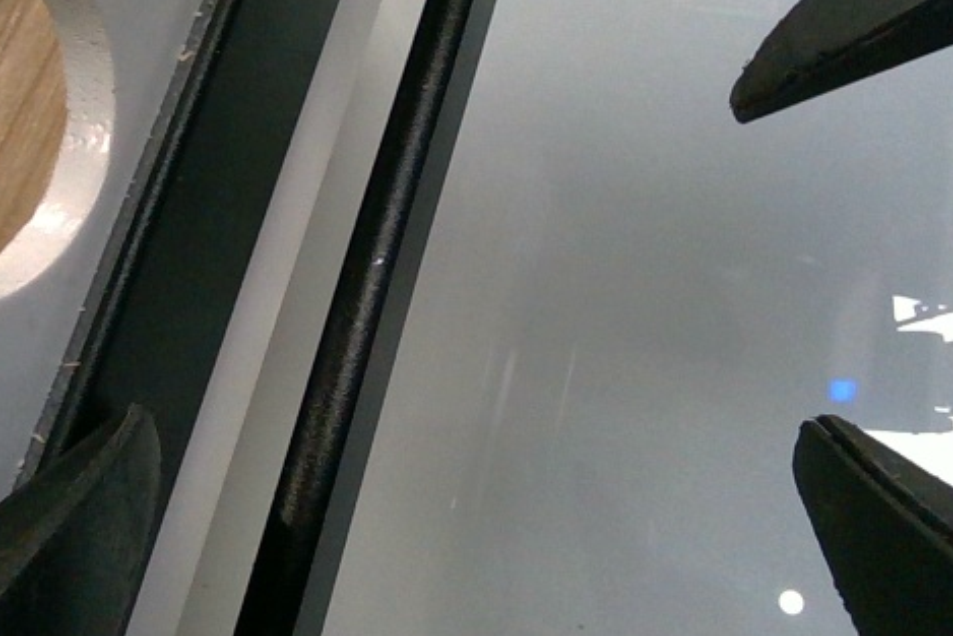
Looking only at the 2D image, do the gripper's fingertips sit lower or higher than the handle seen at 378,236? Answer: Lower
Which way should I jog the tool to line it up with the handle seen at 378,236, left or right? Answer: Left
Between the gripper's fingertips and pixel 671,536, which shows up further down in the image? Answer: Pixel 671,536
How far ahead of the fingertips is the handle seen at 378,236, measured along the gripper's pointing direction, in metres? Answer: Approx. 0.012 metres
